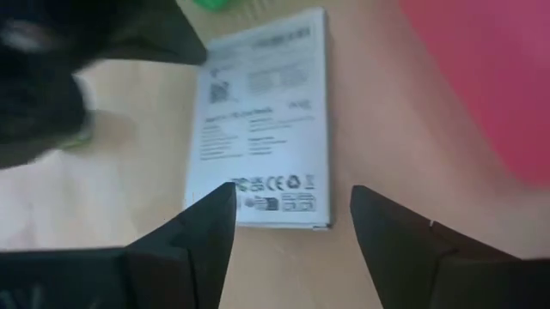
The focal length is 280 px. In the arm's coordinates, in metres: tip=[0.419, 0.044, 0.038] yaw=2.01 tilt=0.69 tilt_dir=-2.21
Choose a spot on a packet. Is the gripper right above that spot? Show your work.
Packet: pixel (261, 112)
Going straight down, the gripper lands at: (315, 203)
Offset right in the image: about -0.029 m
Offset up in the image: about 0.050 m
Image right, in the arm's axes = (cos(yaw), sin(yaw)) = (cos(2.01), sin(2.01)) = (-0.425, 0.905)
Image up, in the arm's axes = (-sin(yaw), cos(yaw)) = (-0.905, -0.425)
Move = offset right * image right + offset up * image up = -0.029 * (-0.425, 0.905) + 0.050 * (-0.905, -0.425) = (-0.033, -0.047) m
Target = tip + move = (0.419, 0.044) + (-0.033, -0.047) = (0.386, -0.003) m
Distance to move = sqrt((-0.033)^2 + (-0.047)^2) = 0.057 m
Lined up (within 0.02 m)? 0.057 >= 0.02, so no
